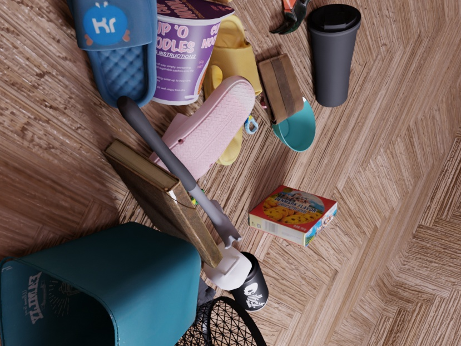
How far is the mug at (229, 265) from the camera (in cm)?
99.8
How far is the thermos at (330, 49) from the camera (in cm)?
110.5
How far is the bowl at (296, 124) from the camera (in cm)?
106.8
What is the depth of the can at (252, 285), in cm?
112.2
